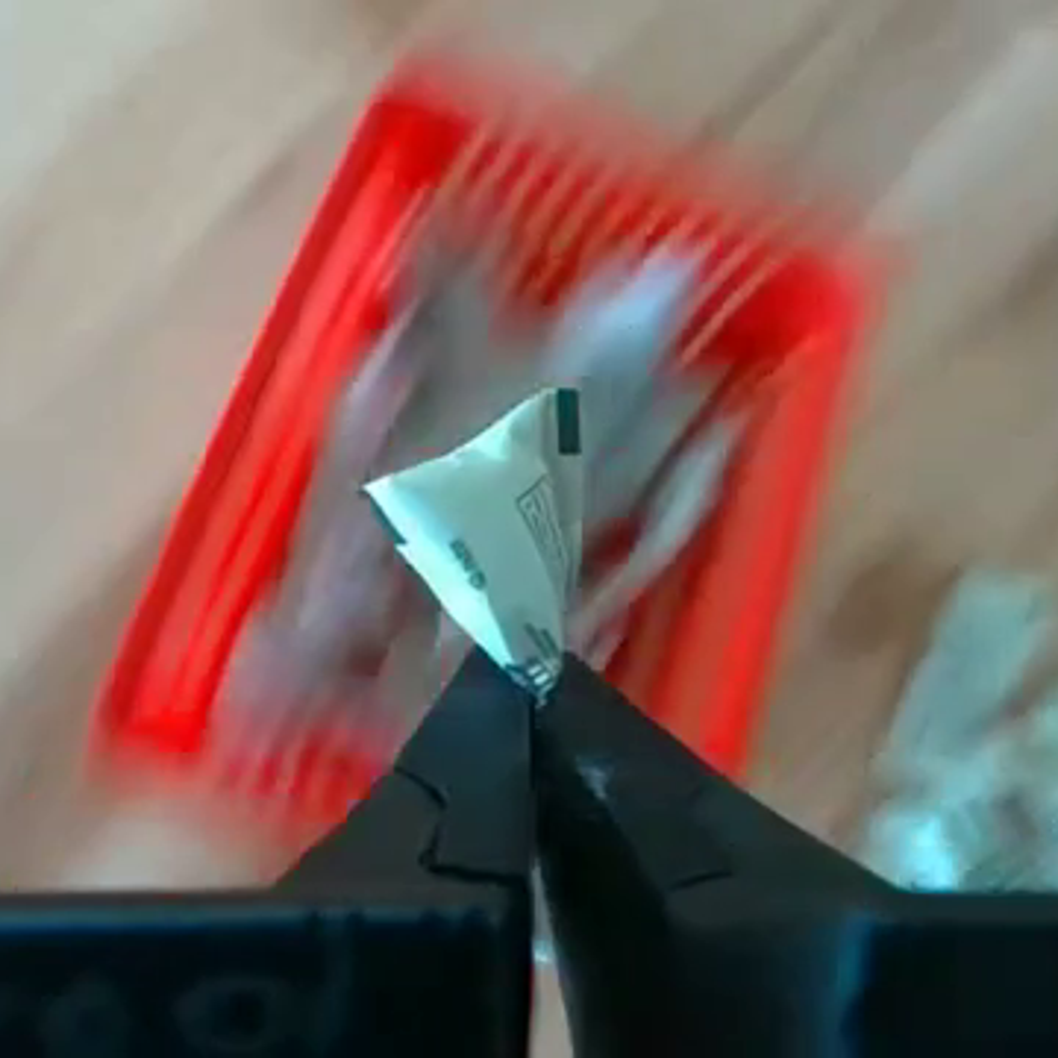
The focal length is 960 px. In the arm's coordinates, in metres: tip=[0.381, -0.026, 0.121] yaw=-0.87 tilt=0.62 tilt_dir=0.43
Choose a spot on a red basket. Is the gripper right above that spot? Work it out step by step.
Red basket: pixel (477, 136)
Going straight down, the gripper lands at: (402, 742)
Error right in the image ≈ 0.017 m
Error up in the image ≈ 0.155 m
Image right, in the arm's axes = (cos(yaw), sin(yaw)) = (cos(-0.87), sin(-0.87)) = (0.645, -0.764)
Image up, in the arm's axes = (-sin(yaw), cos(yaw)) = (0.764, 0.645)
Move = error right × image right + error up × image up = 0.017 × (0.645, -0.764) + 0.155 × (0.764, 0.645) = (0.129, 0.087) m
Target = tip + move = (0.381, -0.026) + (0.129, 0.087) = (0.510, 0.061) m
Distance to move = √(0.129² + 0.087²) = 0.156 m
Lined up (within 0.02 m)? 0.156 ≥ 0.02, so no
